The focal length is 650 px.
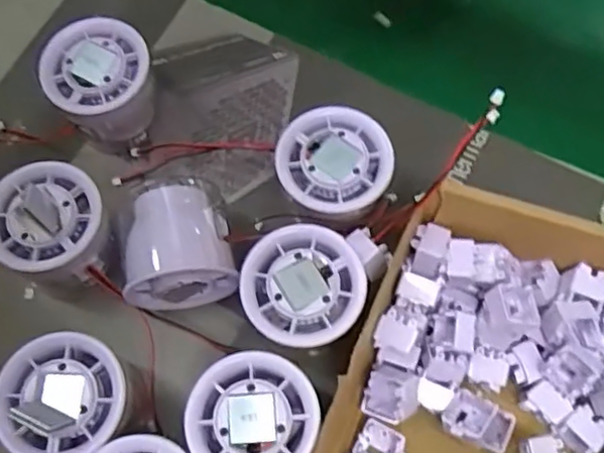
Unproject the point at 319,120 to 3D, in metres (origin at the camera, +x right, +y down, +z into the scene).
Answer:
(0.009, -0.055, 0.339)

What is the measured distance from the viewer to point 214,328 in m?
0.35

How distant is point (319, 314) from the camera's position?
0.990 feet

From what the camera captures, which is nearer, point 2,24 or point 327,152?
point 327,152

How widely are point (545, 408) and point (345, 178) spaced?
0.487 feet

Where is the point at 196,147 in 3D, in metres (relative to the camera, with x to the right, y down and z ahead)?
(-0.062, -0.046, 0.380)

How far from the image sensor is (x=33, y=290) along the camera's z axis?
1.182ft

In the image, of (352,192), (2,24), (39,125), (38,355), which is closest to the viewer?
(38,355)

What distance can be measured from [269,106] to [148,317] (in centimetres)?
15.1

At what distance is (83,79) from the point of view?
35.9cm

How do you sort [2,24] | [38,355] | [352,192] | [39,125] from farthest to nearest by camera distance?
[2,24] → [39,125] → [352,192] → [38,355]

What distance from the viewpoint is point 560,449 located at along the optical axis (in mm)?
306

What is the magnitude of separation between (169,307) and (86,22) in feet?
0.54

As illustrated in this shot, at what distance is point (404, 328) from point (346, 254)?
0.145 ft

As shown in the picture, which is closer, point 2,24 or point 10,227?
point 10,227

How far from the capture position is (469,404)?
31.7cm

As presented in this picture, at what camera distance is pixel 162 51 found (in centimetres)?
42.5

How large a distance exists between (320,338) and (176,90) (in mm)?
195

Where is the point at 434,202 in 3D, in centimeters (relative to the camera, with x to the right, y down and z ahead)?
(6.3, -1.1, 31.4)

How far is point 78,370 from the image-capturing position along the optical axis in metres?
0.29

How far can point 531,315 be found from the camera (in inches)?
12.43

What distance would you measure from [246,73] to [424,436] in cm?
24.2

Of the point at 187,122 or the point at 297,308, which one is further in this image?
the point at 187,122
